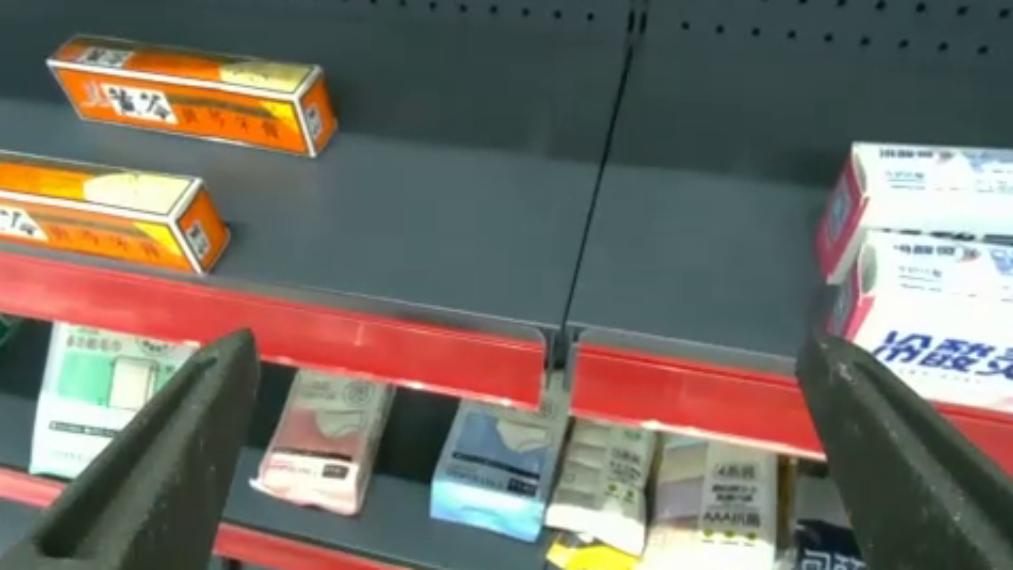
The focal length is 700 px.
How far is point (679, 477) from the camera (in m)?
0.715
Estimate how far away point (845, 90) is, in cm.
47.0
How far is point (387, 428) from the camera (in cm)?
81.7
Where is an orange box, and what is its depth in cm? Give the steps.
Position in the image: (229, 99)
Edge pixels: (51, 67), (333, 114)
Size in pixels = √((333 - 51)² + (114 - 67)²) = 286 px
Real size ≈ 19.7 cm
Depth = focal length × real size / size in pixels = 700 × 19.7 / 286 = 48.2 cm
